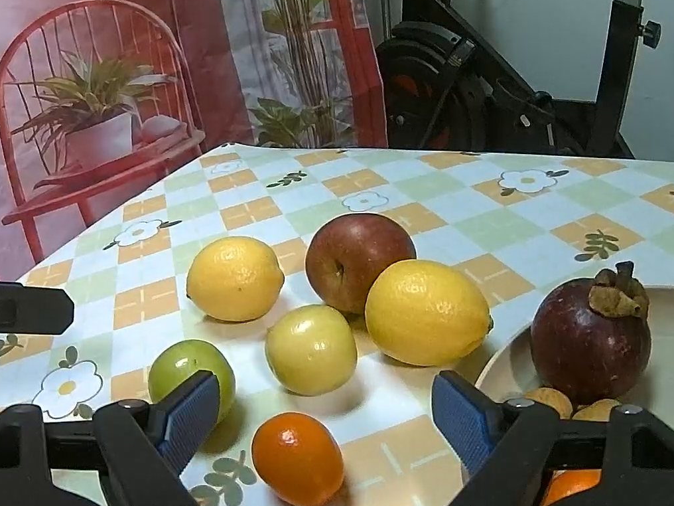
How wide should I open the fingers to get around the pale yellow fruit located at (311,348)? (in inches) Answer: 1.8
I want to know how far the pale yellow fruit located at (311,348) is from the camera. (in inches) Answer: 9.4
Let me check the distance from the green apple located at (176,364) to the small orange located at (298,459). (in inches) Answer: 3.2
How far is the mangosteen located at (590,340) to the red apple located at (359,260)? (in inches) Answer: 5.4
